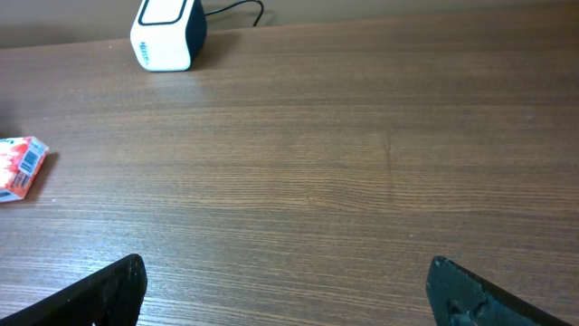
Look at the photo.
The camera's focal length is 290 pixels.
Between the spot at pixel (382, 203) and the spot at pixel (139, 175), the nearer to the camera turns out to be the spot at pixel (382, 203).
The nearer to the camera, of the spot at pixel (286, 167) and the spot at pixel (423, 261), is the spot at pixel (423, 261).
Relative to the camera, the spot at pixel (159, 166) sits at a depth of 32.4cm.
The distance from the spot at pixel (159, 166) to the spot at pixel (139, 175) is 2.2cm.
The estimated distance from the spot at pixel (143, 181) to the spot at pixel (382, 203) is 24.3cm.
The distance from the camera to the spot at pixel (143, 181) is 31.1cm.
